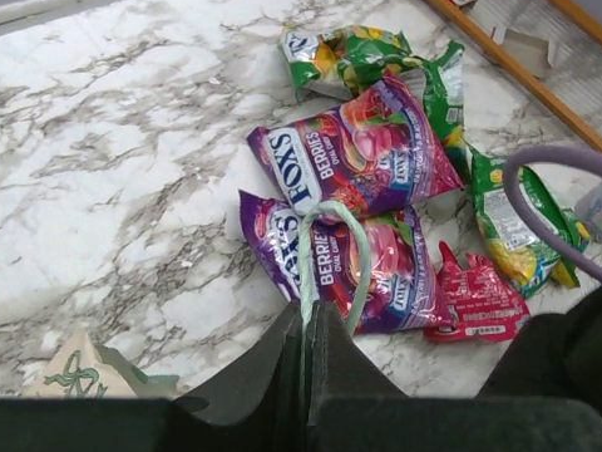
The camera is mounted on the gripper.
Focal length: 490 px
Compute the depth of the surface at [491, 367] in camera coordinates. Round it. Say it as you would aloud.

forty centimetres

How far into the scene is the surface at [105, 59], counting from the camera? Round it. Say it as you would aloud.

fifty centimetres

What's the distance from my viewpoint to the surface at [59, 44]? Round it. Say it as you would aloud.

fifty-one centimetres

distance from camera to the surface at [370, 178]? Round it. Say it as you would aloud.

forty centimetres

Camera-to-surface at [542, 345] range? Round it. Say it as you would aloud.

twenty-three centimetres

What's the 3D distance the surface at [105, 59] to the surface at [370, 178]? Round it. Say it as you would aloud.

thirty centimetres

